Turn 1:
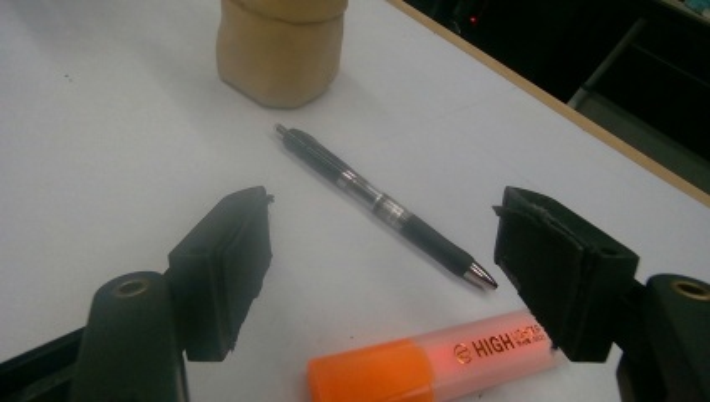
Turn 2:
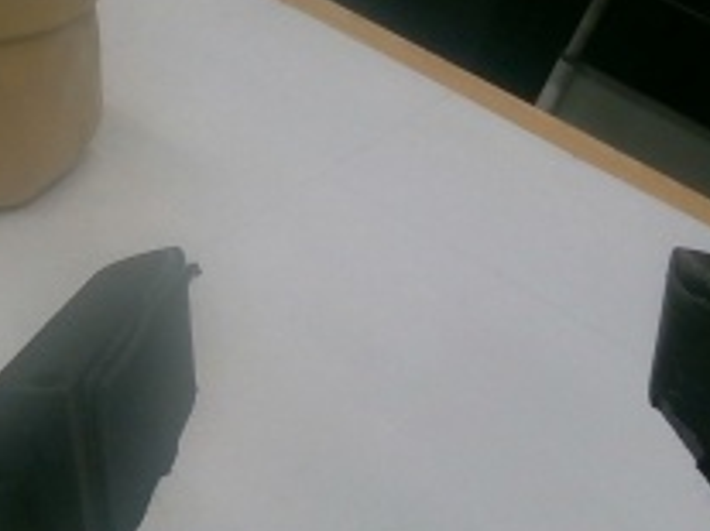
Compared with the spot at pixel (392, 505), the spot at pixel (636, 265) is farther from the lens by 0.144 m.
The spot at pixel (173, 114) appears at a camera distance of 0.314 m.
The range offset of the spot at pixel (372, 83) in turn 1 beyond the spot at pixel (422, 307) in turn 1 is 0.137 m.
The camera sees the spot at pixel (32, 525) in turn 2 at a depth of 0.068 m.
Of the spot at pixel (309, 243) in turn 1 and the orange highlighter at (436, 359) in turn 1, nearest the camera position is the orange highlighter at (436, 359) in turn 1.
